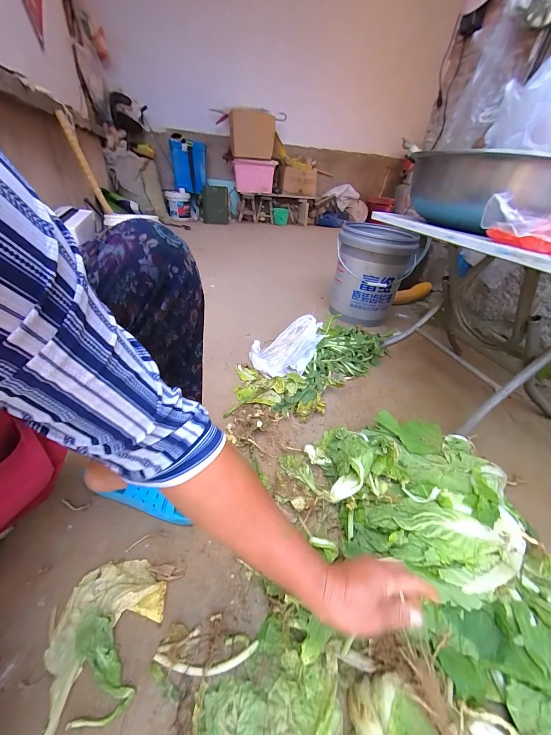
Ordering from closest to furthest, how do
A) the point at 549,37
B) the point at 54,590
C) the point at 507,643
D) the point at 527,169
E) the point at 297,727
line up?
the point at 297,727 < the point at 507,643 < the point at 54,590 < the point at 527,169 < the point at 549,37

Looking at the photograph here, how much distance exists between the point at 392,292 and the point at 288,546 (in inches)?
44.02

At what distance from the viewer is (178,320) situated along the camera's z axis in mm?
346

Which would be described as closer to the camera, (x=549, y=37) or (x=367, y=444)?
(x=367, y=444)

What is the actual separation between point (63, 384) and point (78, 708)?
16.75 inches

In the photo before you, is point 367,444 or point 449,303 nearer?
point 367,444

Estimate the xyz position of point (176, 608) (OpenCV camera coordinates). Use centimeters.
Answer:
(-14.1, 34.7, 40.5)

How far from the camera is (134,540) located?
18.52 inches

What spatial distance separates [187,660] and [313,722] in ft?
0.54

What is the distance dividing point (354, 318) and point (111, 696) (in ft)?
3.93

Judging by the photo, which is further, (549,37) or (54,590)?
(549,37)

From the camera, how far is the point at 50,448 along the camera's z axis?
38.7 centimetres

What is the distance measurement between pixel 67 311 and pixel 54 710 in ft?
1.53

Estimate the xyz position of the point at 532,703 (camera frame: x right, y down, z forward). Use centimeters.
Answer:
(31.6, 41.0, 33.3)

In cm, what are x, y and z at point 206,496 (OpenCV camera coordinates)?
(-6.4, 12.1, 26.3)

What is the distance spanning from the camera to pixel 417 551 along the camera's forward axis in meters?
0.42

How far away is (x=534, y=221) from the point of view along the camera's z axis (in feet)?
1.43

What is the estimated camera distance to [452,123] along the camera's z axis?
128.5 centimetres

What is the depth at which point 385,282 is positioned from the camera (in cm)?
108.3

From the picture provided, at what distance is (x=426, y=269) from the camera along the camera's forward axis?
1566 millimetres

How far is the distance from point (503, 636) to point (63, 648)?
1.885 ft

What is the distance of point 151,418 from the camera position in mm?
220

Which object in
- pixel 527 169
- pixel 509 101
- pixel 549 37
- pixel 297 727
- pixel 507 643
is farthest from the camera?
pixel 549 37
